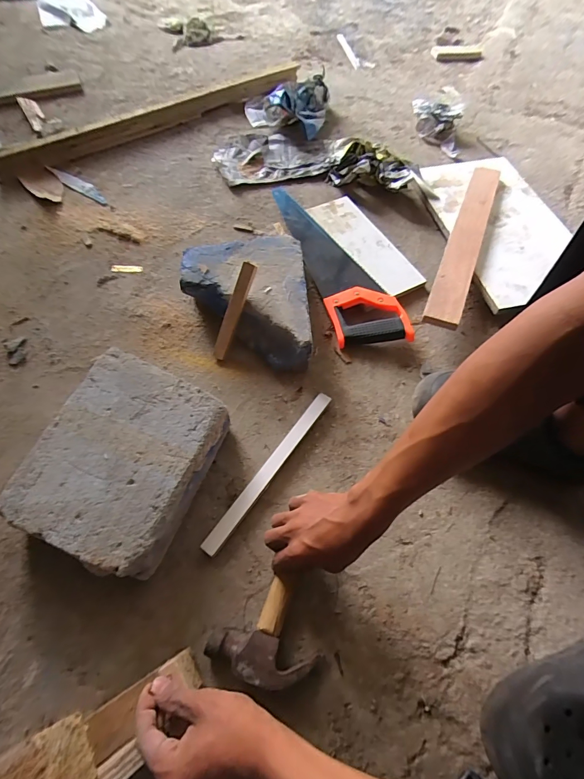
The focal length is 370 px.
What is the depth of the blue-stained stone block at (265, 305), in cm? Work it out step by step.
Opposite edges: (275, 235), (275, 370)
Actual size ≈ 22.6 cm
Size in the image = 370 - 235 = 135 px
Depth = focal length × actual size / size in the image = 370 × 22.6 / 135 = 61.9 cm
